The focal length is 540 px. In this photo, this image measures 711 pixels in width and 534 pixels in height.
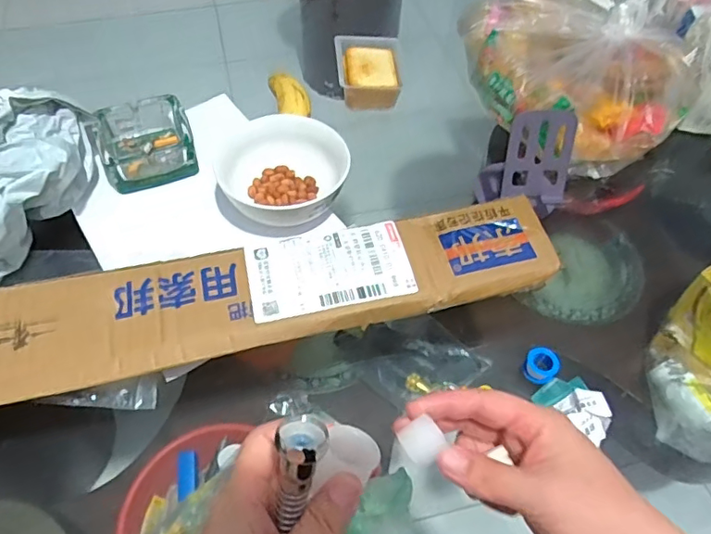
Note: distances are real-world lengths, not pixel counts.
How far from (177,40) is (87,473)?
3.651ft

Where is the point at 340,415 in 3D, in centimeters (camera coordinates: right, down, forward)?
(-1.8, 17.2, 62.0)

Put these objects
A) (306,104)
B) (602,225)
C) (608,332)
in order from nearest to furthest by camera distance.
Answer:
(306,104), (608,332), (602,225)

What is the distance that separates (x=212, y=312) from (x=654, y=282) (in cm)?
56.2

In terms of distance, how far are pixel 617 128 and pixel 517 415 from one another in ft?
1.208

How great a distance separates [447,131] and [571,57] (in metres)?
0.604

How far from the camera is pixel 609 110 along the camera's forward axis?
1.759 ft

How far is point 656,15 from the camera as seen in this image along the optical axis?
678 mm

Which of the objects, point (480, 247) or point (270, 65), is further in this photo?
point (270, 65)

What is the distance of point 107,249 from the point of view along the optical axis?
491 millimetres

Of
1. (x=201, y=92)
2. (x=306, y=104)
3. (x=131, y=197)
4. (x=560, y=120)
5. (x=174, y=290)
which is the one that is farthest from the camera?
(x=201, y=92)

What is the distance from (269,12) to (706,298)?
1.375 metres

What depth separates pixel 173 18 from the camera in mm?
1463

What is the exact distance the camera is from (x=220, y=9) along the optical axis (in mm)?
1516

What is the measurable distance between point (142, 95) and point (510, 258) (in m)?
1.105

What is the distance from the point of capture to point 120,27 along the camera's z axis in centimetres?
139.4

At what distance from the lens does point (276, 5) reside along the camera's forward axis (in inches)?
61.80

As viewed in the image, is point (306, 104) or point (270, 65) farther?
point (270, 65)

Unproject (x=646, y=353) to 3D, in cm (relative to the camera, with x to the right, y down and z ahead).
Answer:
(34.3, 10.2, 64.4)

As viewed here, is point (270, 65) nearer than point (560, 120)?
No

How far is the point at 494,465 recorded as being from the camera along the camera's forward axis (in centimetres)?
28.2

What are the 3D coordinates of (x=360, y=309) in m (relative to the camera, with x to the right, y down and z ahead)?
(0.004, 0.033, 0.416)

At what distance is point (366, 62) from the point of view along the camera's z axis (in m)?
0.609
